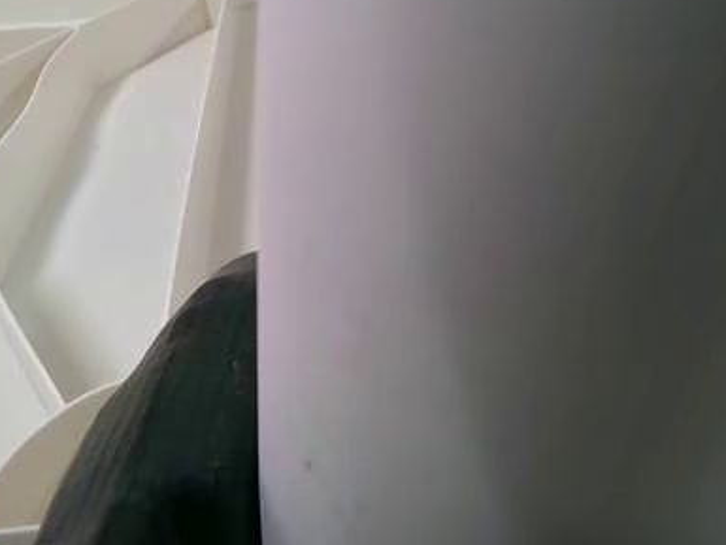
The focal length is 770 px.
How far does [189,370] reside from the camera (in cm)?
6.3

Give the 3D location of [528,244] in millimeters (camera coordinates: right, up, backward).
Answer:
(12, 2, -54)

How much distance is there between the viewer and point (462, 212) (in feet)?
0.179

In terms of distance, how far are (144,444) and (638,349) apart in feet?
0.122

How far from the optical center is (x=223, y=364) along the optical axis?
64 millimetres

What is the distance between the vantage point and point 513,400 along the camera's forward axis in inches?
2.35

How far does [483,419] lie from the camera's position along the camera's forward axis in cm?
6.1

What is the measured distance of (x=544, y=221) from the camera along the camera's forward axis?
0.053m

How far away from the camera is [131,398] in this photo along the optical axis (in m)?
0.063

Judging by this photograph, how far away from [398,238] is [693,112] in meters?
0.022

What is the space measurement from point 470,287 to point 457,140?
11 mm

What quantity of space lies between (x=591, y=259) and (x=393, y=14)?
22mm

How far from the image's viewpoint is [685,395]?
0.189ft

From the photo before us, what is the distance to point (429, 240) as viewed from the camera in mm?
56

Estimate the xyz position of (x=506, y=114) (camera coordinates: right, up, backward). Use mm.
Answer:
(10, 11, -50)

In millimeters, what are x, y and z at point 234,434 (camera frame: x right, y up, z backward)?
(-10, -12, -61)

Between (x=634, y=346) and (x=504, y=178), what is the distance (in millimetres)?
16
